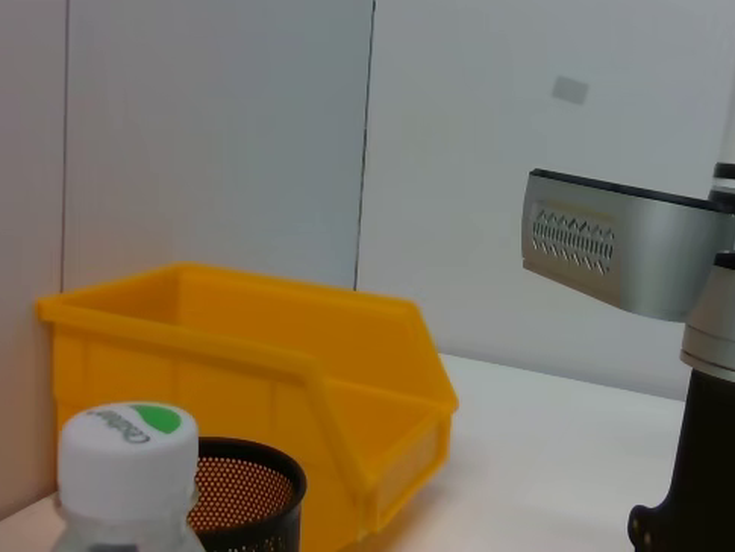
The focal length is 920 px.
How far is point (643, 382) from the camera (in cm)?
83.3
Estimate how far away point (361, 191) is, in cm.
91.5
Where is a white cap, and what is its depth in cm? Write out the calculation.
Position in the image: (126, 454)
Edges: (58, 461), (196, 461)
Apparent size = 196 - 58 = 138 px
Actual size ≈ 3.1 cm
Depth = focal length · actual size / apparent size = 920 · 3.1 / 138 = 20.7 cm
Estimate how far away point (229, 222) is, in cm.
70.8
